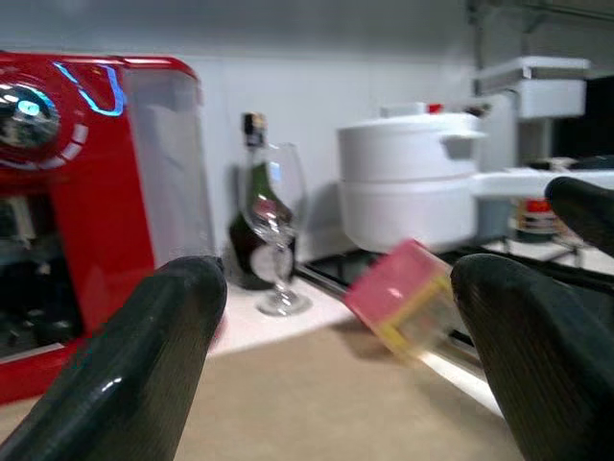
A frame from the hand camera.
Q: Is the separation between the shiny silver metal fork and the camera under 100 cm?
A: No shiny silver metal fork in this image
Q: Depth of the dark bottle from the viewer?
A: 52 cm
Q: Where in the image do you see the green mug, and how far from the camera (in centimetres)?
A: Not in view
